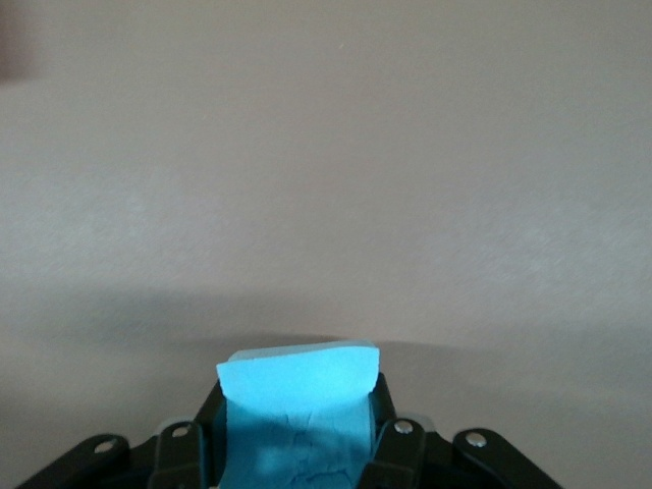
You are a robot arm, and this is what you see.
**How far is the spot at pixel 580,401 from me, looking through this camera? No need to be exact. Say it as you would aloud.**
twenty-one centimetres

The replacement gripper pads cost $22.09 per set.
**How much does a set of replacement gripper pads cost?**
A set of replacement gripper pads costs $22.09.

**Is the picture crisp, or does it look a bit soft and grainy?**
A bit soft and grainy

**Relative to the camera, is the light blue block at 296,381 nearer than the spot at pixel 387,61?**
yes

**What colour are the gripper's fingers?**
Black

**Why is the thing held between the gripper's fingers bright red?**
It isn't red; it's light blue.

